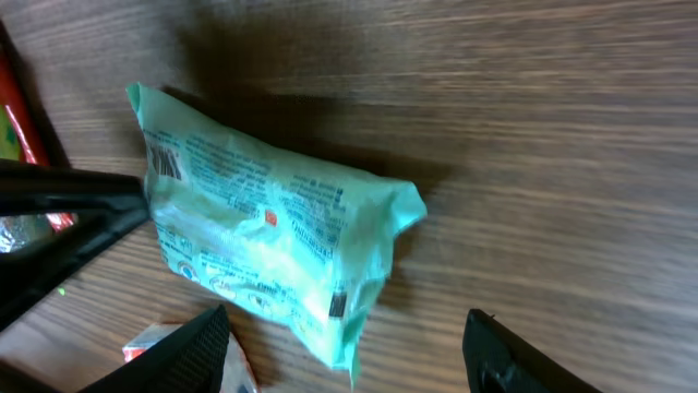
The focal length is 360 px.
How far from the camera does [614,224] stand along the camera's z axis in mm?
97

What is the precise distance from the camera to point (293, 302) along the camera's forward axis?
122 mm

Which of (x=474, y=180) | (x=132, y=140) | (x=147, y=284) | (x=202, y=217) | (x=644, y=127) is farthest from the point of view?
(x=147, y=284)

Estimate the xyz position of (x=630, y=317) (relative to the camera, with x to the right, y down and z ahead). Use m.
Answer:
(0.084, 0.036, 0.104)

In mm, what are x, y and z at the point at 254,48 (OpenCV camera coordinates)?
(-33, -52, 126)

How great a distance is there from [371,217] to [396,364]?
86 mm

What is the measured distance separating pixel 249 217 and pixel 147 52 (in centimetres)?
8.9

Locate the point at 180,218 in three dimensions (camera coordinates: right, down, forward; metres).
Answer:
(-0.065, 0.009, 0.138)

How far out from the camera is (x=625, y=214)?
9.5 centimetres

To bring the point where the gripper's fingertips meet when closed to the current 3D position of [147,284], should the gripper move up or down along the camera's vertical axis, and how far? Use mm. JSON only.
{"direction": "down", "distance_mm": 20}

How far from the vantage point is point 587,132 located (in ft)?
0.302

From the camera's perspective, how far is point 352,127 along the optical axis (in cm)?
12.0

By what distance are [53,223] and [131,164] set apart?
0.092 m

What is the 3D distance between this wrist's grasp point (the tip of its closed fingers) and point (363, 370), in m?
0.082

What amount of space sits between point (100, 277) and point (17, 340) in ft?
0.844

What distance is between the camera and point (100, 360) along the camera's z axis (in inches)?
11.90

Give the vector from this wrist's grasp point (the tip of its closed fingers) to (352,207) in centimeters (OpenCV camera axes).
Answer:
(0.2, -3.1, 0.3)

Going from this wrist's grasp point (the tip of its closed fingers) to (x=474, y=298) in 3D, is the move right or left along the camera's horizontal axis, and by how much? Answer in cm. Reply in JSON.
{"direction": "right", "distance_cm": 4.6}

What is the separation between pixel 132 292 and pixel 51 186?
13.5 centimetres

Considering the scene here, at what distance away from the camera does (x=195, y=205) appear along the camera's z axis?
133 millimetres

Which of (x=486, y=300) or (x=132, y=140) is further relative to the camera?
(x=132, y=140)

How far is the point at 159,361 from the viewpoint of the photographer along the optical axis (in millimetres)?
64

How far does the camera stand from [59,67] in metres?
0.179

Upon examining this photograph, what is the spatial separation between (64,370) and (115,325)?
16.3 centimetres

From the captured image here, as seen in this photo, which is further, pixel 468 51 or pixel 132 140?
pixel 132 140

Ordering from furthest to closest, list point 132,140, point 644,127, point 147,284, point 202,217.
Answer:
point 147,284 → point 132,140 → point 202,217 → point 644,127

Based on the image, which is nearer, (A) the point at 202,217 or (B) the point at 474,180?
(B) the point at 474,180
